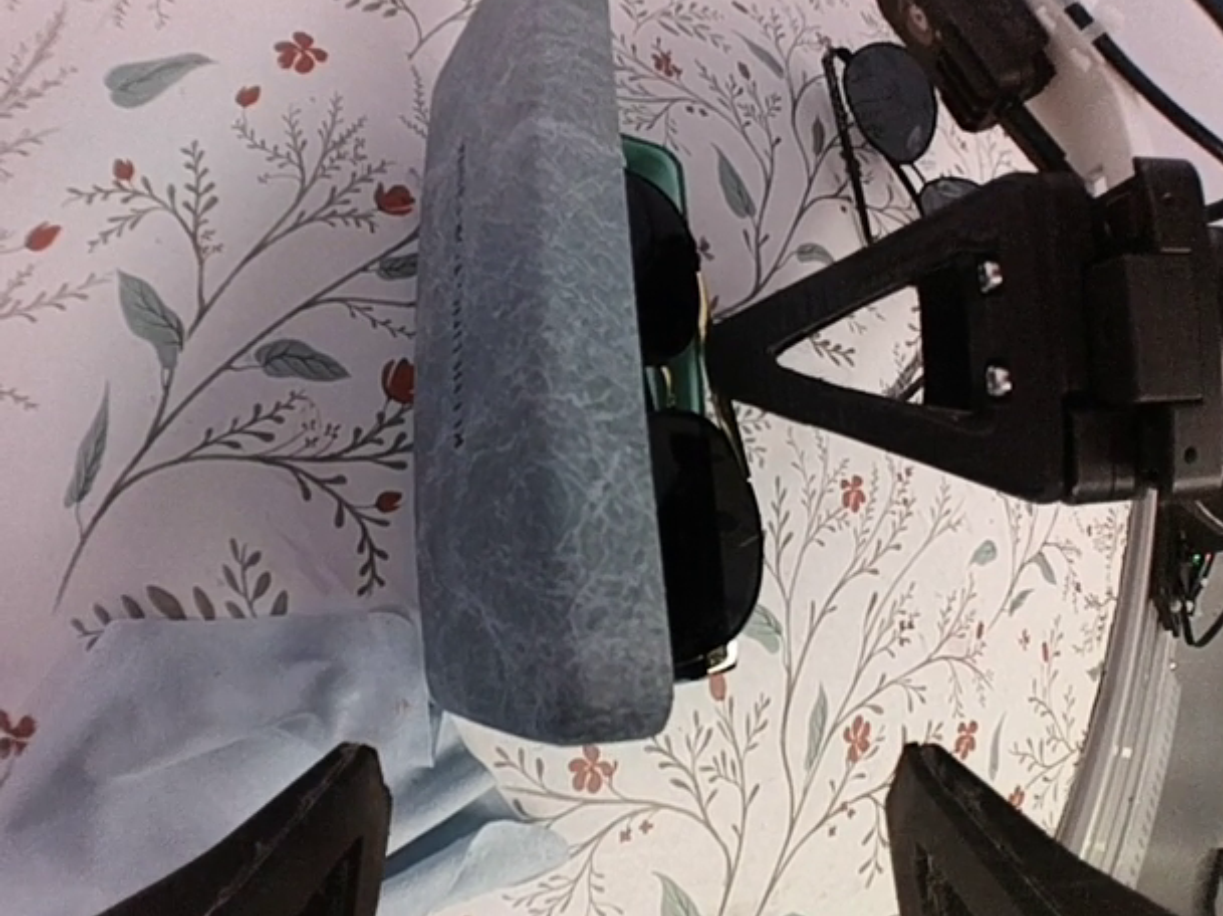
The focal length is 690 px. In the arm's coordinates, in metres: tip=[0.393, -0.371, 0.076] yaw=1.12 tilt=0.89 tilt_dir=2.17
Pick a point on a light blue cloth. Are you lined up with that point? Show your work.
Light blue cloth: pixel (175, 726)
Where the gripper would land if it went straight down: (483, 729)
Gap right in the picture ≈ -0.072 m
Gap up in the picture ≈ -0.003 m
Picture right, in the arm's axes = (cos(yaw), sin(yaw)) = (cos(1.12), sin(1.12)) = (0.436, 0.900)
Picture up, in the arm's axes = (-sin(yaw), cos(yaw)) = (-0.900, 0.436)
Move = gap right × picture right + gap up × picture up = -0.072 × (0.436, 0.900) + (-0.003) × (-0.900, 0.436) = (-0.029, -0.066) m
New position = tip + move = (0.393, -0.371) + (-0.029, -0.066) = (0.364, -0.437) m
Distance to move = √((-0.029)² + (-0.066)²) = 0.072 m
Lined up (within 0.02 m)? 0.072 ≥ 0.02, so no
